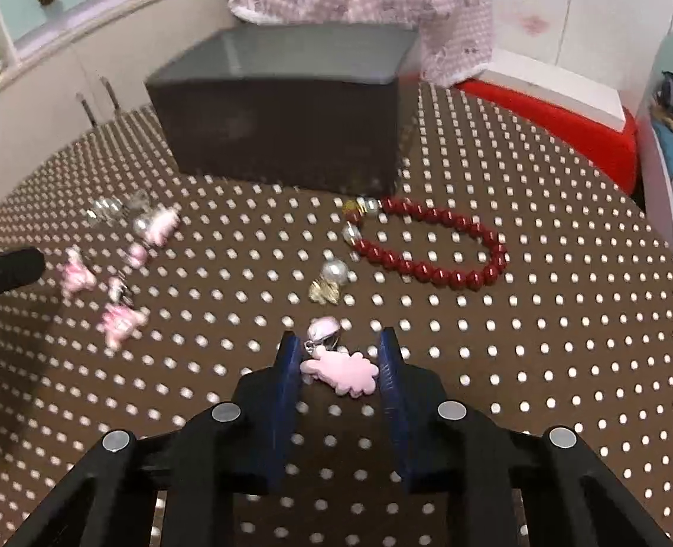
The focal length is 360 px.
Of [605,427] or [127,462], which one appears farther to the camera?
[605,427]

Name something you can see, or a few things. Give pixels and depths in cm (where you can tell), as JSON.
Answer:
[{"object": "flat pink charm", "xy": [342, 372], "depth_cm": 12.8}, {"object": "bracelet", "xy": [436, 248]}, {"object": "box", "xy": [283, 129], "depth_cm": 17.0}, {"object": "pearl earring", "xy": [330, 278], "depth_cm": 15.6}]

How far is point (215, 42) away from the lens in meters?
0.20

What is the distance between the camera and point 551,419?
0.12 meters

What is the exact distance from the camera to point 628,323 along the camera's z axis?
0.435 ft

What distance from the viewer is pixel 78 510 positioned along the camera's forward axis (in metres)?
0.05

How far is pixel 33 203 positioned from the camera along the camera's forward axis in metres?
0.23

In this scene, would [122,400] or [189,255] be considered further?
[189,255]

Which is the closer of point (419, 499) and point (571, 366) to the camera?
point (419, 499)

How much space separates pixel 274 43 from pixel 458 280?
0.541 feet

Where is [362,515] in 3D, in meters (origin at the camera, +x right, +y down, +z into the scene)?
(0.009, 0.082, 0.104)

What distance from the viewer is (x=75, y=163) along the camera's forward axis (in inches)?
10.02

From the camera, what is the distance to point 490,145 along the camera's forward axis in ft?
0.71

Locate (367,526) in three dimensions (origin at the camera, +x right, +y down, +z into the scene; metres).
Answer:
(0.010, 0.085, 0.101)

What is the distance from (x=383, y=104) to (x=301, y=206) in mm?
72

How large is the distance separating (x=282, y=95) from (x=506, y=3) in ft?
4.60

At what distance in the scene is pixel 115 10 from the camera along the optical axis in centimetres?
58.2

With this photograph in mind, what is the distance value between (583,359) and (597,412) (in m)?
0.02
